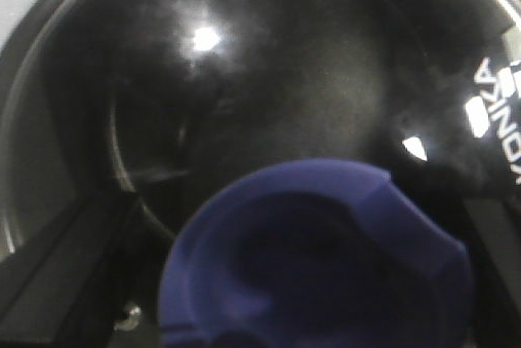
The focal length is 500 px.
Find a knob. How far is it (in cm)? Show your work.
Location: (320, 278)
Opposite edges: (163, 272), (471, 272)
Size in pixels = 471 - 163 = 308 px
True size: about 5.8 cm
Depth = focal length * true size / size in pixels = 500 * 5.8 / 308 = 9.4 cm
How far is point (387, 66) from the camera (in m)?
0.218
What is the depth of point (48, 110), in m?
0.157
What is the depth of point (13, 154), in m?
0.139
